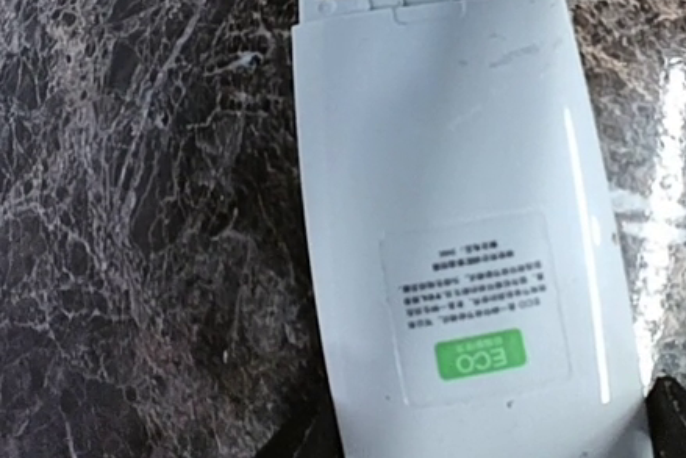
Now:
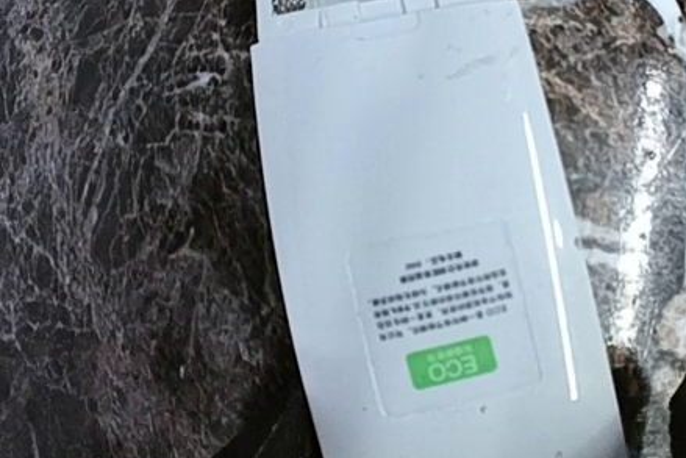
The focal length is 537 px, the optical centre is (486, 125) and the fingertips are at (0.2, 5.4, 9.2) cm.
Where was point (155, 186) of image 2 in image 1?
[196, 168]
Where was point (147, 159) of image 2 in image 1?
[188, 140]
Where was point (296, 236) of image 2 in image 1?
[329, 220]
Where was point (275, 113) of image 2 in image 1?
[316, 95]
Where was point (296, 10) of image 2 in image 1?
out of view
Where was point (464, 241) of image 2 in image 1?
[500, 231]
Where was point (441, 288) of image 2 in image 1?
[474, 277]
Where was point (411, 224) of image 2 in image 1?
[447, 211]
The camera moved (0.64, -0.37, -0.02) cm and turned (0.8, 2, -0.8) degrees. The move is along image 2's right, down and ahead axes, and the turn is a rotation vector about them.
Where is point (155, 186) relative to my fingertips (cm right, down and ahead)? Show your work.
Match in image 1: (196, 168)
Lens distortion: too large to triangulate
Depth by eye ≈ 10.3 cm
Right of the camera ≈ -7.4 cm
Down from the camera ≈ 1.4 cm
From the fingertips = (right, down, depth) - fingertips = (-7.4, 1.4, 10.3) - (0.2, 5.4, 9.2) = (-7.6, -4.0, 1.1) cm
If I closed now, would that point be between the fingertips? no
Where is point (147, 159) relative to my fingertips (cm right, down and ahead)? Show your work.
Match in image 1: (188, 140)
Lens distortion: too large to triangulate
Depth by eye ≈ 10.4 cm
Right of the camera ≈ -7.6 cm
Down from the camera ≈ 0.8 cm
From the fingertips = (right, down, depth) - fingertips = (-7.6, 0.8, 10.4) - (0.2, 5.4, 9.2) = (-7.8, -4.6, 1.2) cm
If I closed now, would that point be between the fingertips? no
